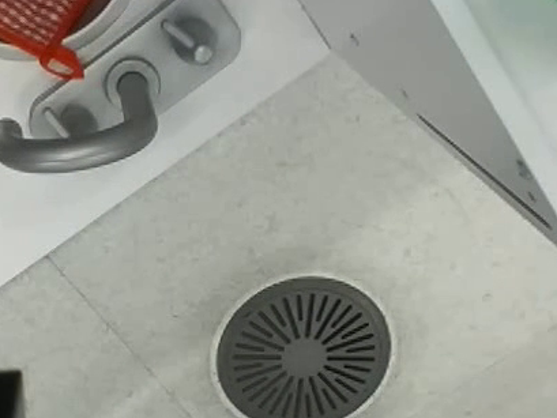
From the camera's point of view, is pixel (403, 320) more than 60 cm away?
Yes.
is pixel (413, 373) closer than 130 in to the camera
Yes.
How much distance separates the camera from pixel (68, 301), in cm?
124 cm.
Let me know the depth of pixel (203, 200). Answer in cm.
123 cm.
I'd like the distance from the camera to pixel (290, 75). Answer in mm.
725 mm.
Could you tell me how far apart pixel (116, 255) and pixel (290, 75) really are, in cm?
56 cm.
